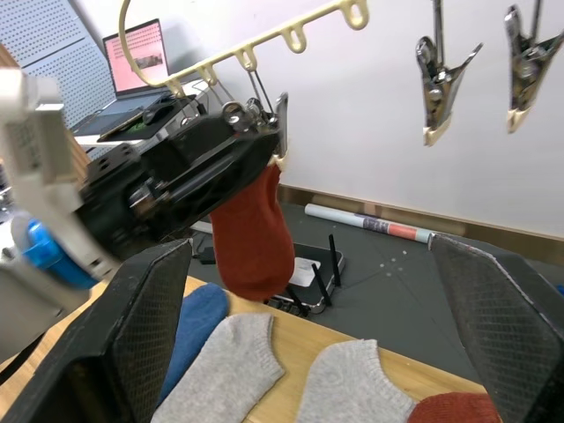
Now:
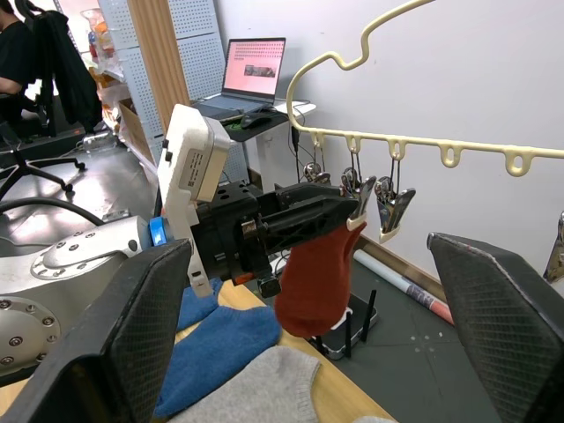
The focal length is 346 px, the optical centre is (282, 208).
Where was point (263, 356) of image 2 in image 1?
[215, 332]
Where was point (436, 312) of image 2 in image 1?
[394, 234]
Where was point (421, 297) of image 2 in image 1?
[377, 225]
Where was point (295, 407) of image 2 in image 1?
[259, 367]
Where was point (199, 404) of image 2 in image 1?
[162, 404]
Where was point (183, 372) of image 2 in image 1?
hidden
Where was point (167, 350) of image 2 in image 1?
on the gripper
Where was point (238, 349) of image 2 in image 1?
[189, 336]
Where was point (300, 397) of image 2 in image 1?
[260, 355]
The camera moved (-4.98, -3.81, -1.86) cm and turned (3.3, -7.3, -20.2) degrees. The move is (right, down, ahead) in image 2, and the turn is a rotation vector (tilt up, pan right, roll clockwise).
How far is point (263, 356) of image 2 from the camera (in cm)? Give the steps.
Same point in image 1: (215, 332)
Lens distortion: small
Corrected for the turn = (215, 332) rotated by (-3.3, 7.3, 20.2) degrees = (216, 328)
Disparity in x = 216 - 263 = -47 px
Pixels from centre = 216 - 282 = -66 px
Depth = (focal length * move right - pixels from centre * move ahead) / disparity = (346 * (-4.98) - (-66) * (-1.86)) / (-47) = (-1723.08 - 122.76) / (-47) = -1845.84 / (-47) = 39.3 cm
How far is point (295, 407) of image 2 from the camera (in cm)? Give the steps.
Same point in image 1: (259, 367)
Lens distortion: small
Corrected for the turn = (259, 367) rotated by (-3.3, 7.3, 20.2) degrees = (244, 379)
Disparity in x = 244 - 295 = -51 px
Pixels from centre = 244 - 282 = -38 px
Depth = (focal length * move right - pixels from centre * move ahead) / disparity = (346 * (-4.98) - (-38) * (-1.86)) / (-51) = (-1723.08 - 70.68) / (-51) = -1793.76 / (-51) = 35.2 cm
